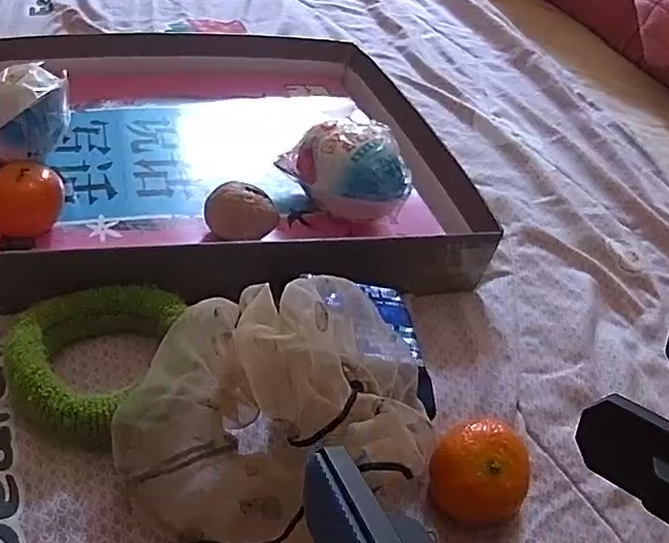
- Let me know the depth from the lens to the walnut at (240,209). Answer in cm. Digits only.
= 28.3
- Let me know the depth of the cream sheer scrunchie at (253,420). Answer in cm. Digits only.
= 18.7
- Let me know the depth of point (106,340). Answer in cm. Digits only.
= 23.9
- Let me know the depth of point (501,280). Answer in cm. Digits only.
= 33.5
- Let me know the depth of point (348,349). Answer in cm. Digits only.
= 20.1
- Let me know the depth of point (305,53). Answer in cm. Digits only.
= 44.6
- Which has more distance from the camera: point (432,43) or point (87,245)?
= point (432,43)
